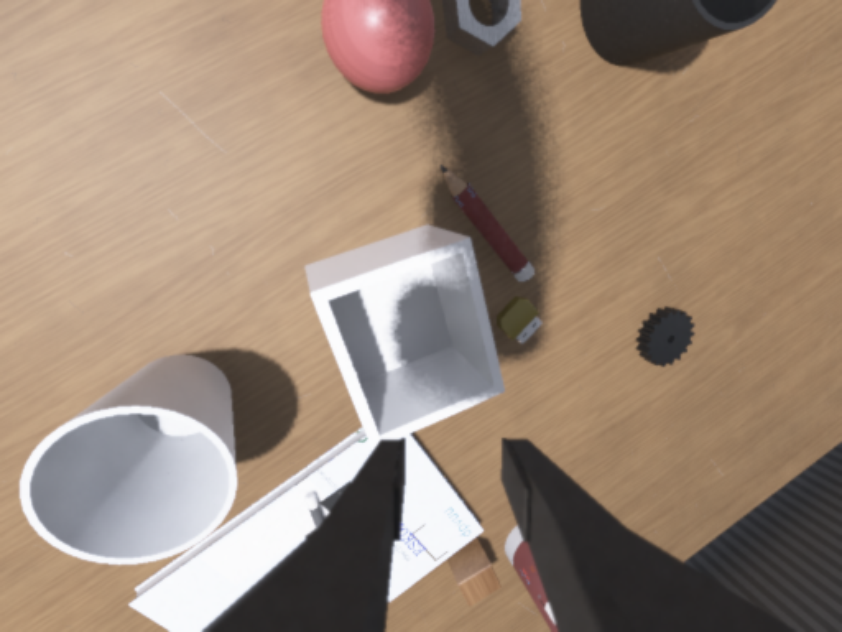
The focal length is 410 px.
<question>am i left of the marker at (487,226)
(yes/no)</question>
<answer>yes</answer>
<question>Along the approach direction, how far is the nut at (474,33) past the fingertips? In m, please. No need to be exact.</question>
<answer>about 0.11 m</answer>
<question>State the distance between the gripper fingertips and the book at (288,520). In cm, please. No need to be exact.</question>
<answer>about 21 cm</answer>
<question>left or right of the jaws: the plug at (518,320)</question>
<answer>right</answer>
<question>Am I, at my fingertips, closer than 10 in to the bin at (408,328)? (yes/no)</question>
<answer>yes</answer>
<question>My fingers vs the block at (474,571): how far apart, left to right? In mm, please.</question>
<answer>right 32 mm</answer>
